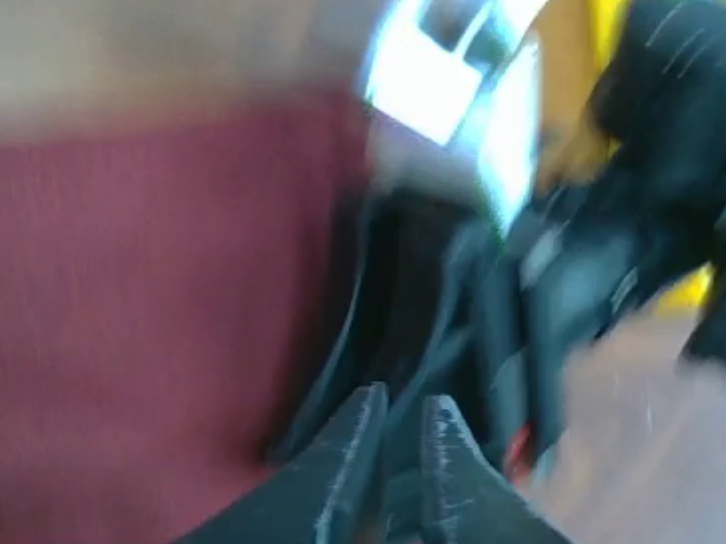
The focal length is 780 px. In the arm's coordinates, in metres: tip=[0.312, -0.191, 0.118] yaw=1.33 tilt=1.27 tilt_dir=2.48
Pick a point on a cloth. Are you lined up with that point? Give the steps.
Cloth: pixel (57, 340)
Going straight down, the gripper lands at: (105, 422)
Error right in the picture ≈ -0.016 m
Error up in the picture ≈ 0.020 m
Picture right, in the arm's axes = (cos(yaw), sin(yaw)) = (cos(1.33), sin(1.33)) = (0.238, 0.971)
Picture up, in the arm's axes = (-sin(yaw), cos(yaw)) = (-0.971, 0.238)
Move = error right × picture right + error up × picture up = -0.016 × (0.238, 0.971) + 0.020 × (-0.971, 0.238) = (-0.023, -0.011) m
Target = tip + move = (0.312, -0.191) + (-0.023, -0.011) = (0.289, -0.202) m
Length of the move = √((-0.023)² + (-0.011)²) = 0.025 m
Lined up (within 0.02 m)? 0.025 ≥ 0.02, so no
